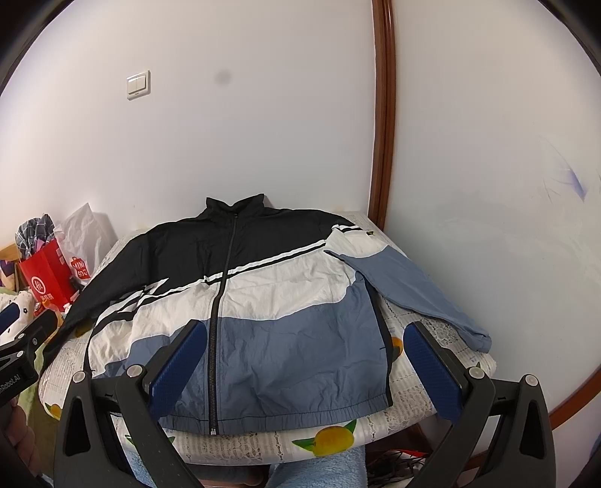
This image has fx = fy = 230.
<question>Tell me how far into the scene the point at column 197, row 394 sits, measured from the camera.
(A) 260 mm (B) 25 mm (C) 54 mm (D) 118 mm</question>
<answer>(A)</answer>
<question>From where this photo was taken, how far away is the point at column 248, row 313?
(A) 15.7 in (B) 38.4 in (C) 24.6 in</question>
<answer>(A)</answer>
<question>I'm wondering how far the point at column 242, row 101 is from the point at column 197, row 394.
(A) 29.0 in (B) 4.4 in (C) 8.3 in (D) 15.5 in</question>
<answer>(A)</answer>
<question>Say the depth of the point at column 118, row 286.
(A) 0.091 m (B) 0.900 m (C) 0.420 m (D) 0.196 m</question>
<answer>(C)</answer>
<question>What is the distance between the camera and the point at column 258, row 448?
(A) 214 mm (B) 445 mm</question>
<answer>(A)</answer>
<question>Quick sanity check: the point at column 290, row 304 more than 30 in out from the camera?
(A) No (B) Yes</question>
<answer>(A)</answer>
